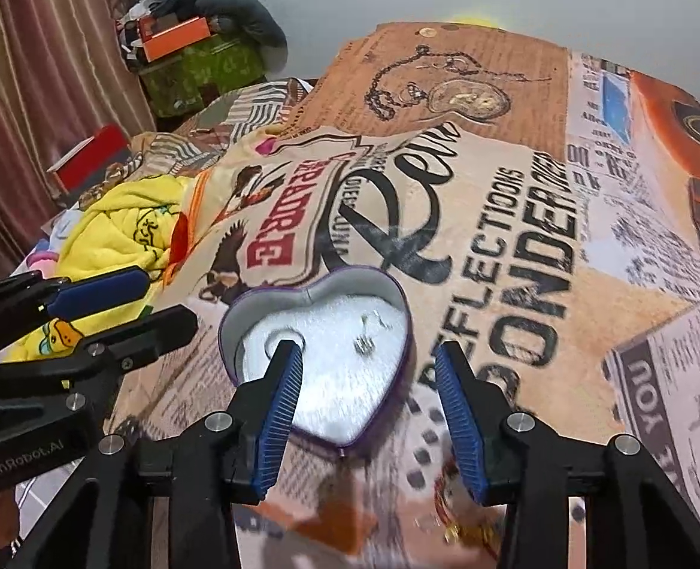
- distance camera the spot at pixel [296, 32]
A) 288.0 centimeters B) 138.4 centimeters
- B)
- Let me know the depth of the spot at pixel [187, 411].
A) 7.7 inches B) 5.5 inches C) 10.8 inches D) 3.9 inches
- A)
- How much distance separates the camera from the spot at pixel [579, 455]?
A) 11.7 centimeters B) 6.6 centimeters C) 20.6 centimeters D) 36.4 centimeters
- B)
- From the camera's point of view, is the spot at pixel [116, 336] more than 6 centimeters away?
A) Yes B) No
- A)
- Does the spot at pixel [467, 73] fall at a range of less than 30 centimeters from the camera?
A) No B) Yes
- A)
